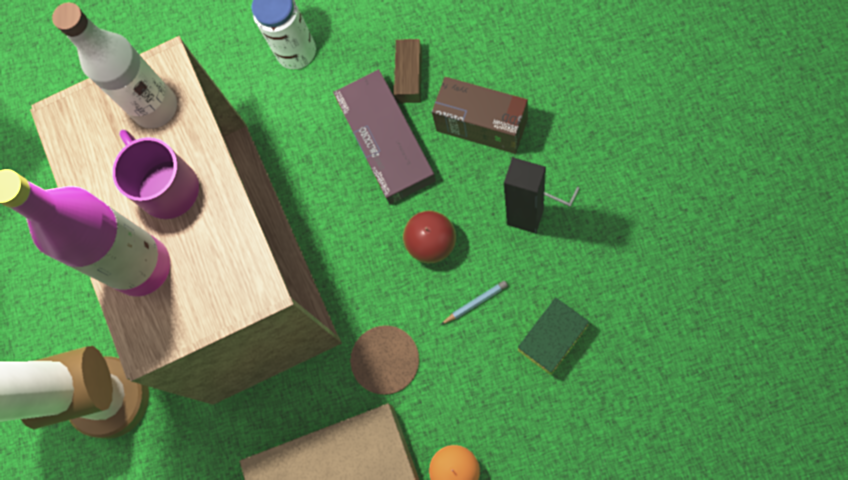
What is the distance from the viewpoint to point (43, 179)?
148.4 centimetres

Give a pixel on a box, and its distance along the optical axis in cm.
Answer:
[384,136], 140.0 cm

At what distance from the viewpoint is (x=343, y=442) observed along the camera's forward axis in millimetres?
1272

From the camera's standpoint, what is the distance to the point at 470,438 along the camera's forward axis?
1303 mm

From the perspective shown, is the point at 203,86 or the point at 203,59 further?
the point at 203,59

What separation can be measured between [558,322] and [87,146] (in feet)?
2.202

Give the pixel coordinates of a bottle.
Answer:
(117, 69)

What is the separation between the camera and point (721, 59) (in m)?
1.412

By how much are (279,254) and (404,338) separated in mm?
231

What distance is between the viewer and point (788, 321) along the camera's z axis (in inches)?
51.12

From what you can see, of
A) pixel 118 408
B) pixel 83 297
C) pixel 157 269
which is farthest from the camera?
pixel 83 297

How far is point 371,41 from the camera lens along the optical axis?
148.5cm

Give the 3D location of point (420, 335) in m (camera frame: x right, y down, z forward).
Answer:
(-0.005, 0.140, 1.350)

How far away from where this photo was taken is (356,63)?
58.19 inches

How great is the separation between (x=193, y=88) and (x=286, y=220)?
0.302 metres

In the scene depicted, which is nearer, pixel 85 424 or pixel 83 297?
pixel 85 424

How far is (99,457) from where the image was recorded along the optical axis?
135.4 centimetres

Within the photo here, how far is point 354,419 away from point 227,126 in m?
0.498

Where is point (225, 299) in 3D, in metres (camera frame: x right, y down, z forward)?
(-0.234, 0.070, 1.090)
